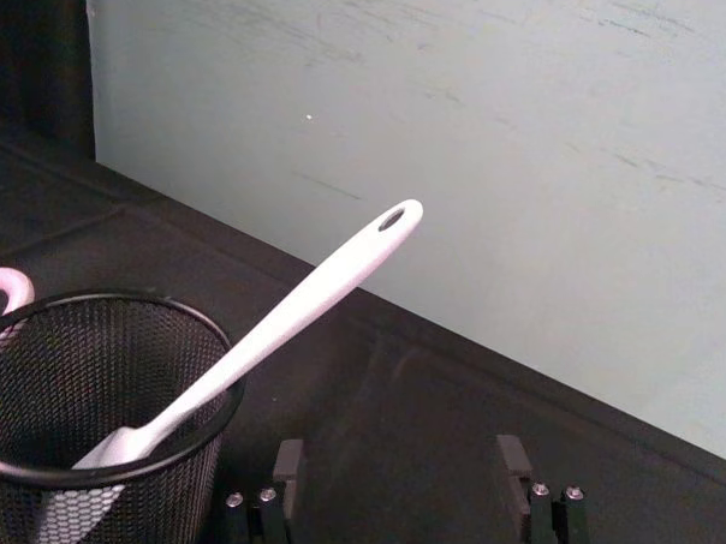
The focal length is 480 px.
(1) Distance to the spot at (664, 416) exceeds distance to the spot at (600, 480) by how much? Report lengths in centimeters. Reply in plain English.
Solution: 39.5 centimeters more distance.
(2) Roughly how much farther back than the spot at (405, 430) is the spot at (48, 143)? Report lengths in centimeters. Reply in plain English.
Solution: Around 18.3 centimeters deeper.
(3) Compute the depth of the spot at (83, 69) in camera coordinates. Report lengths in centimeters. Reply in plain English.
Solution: Estimated at 78.9 centimeters.
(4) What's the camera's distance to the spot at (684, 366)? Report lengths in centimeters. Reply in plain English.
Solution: The depth is 66.3 centimeters.
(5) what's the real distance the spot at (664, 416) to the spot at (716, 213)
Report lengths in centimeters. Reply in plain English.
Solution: Roughly 32.3 centimeters in a straight line.
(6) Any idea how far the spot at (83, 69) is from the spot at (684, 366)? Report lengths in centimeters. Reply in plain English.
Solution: It's about 104.5 centimeters.
